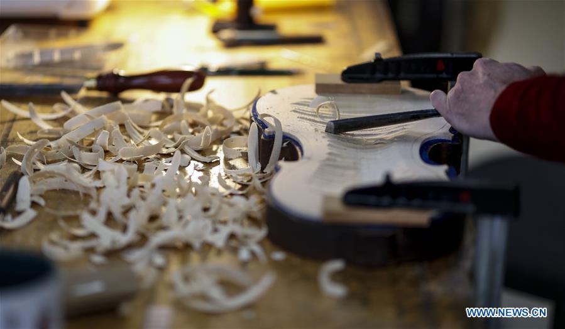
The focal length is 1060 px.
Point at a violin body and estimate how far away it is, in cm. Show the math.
Location: (352, 171)
Edge pixels: (254, 120), (461, 218)
Size in pixels = sqrt((461 - 254)^2 + (218 - 120)^2) = 229 px
Real size: about 20.7 cm
Distance from the camera = focal length * real size / size in pixels = 1060 * 20.7 / 229 = 95.8 cm
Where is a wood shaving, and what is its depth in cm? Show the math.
Location: (327, 281)
Edge pixels: (329, 260), (334, 297)
Size in pixels = sqrt((334 - 329)^2 + (297 - 260)^2) = 37 px
Real size: about 3.0 cm
Distance from the camera = focal length * real size / size in pixels = 1060 * 3.0 / 37 = 85.9 cm
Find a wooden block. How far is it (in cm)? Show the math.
Location: (373, 215)
Edge pixels: (324, 210), (428, 220)
Size in pixels = sqrt((428 - 324)^2 + (220 - 210)^2) = 104 px
Real size: about 8.4 cm
Distance from the camera = focal length * real size / size in pixels = 1060 * 8.4 / 104 = 85.6 cm
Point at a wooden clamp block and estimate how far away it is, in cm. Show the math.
Location: (354, 88)
Edge pixels: (316, 83), (400, 90)
Size in pixels = sqrt((400 - 316)^2 + (90 - 83)^2) = 84 px
Real size: about 9.3 cm
Distance from the camera = focal length * real size / size in pixels = 1060 * 9.3 / 84 = 117.4 cm
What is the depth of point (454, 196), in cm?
84.3
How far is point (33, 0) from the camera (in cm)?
161.2
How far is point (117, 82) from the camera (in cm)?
129.3
